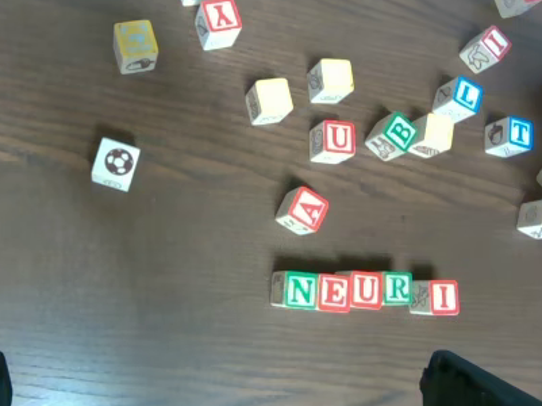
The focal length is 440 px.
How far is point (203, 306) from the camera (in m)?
0.37
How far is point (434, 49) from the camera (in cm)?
46.7
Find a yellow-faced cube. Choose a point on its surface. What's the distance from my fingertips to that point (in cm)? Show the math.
Where the fingertips would meet: pixel (208, 377), depth ~ 9.5 cm
Yellow-faced cube: pixel (268, 98), depth ~ 37.5 cm
Forward = object depth - fingertip depth = 37.5 - 9.5 = 28.0 cm
Right of the fingertips ~ 4.8 cm
Down from the fingertips ~ -13.9 cm
Straight-line distance = sqrt(forward**2 + right**2 + down**2) = sqrt(28.0**2 + 4.8**2 + (-13.9)**2) = 31.6 cm
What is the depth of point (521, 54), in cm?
49.8
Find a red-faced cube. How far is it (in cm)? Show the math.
Location: (334, 133)
Edge pixels: (310, 142), (354, 142)
Span in pixels = 354 - 310 = 44 px
True span ~ 3.9 cm
Depth = focal length * true span / span in pixels = 440 * 3.9 / 44 = 39.0 cm
